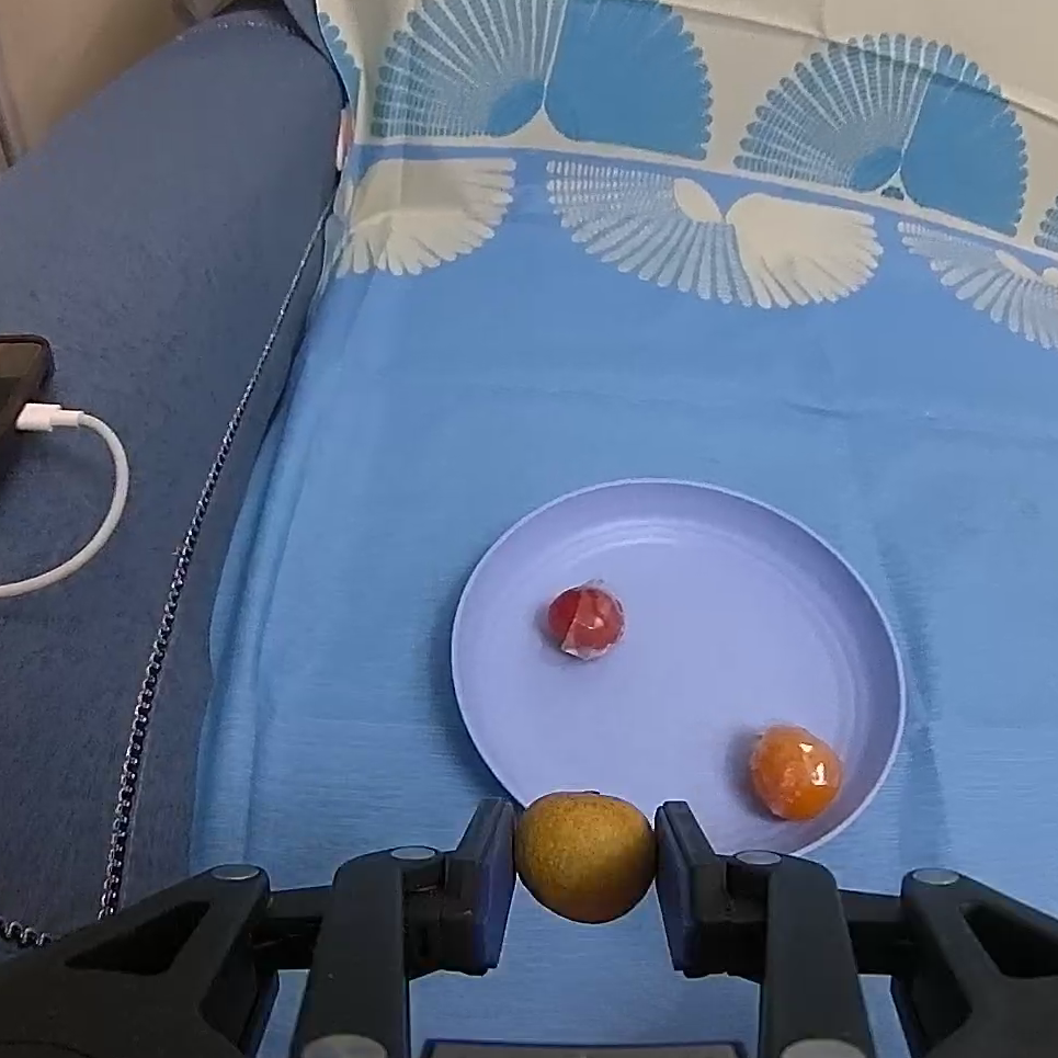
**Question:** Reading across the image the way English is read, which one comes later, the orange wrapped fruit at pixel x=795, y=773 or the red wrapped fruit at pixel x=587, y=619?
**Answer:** the orange wrapped fruit

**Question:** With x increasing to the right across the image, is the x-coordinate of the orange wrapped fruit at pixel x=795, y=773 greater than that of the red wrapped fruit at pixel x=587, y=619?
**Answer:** yes

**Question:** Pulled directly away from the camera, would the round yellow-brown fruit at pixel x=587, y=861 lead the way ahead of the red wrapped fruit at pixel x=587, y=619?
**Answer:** no

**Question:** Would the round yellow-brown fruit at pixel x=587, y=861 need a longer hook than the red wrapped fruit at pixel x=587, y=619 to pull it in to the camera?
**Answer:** no

